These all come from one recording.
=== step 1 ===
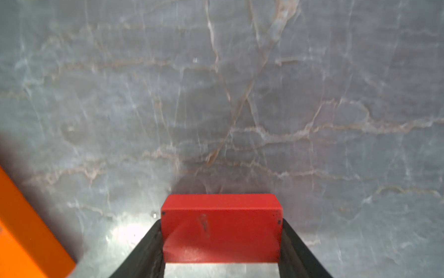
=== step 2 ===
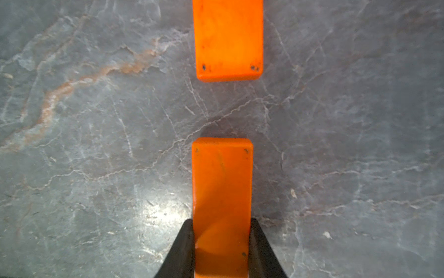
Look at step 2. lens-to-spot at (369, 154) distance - 89 mm
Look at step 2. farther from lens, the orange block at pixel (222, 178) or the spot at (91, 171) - the spot at (91, 171)
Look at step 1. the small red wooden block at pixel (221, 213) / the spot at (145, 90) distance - 74 mm
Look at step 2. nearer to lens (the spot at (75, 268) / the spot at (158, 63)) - the spot at (158, 63)
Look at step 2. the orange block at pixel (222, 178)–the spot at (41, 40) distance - 129 mm
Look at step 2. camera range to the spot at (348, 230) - 97 mm
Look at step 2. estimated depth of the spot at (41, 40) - 97 mm
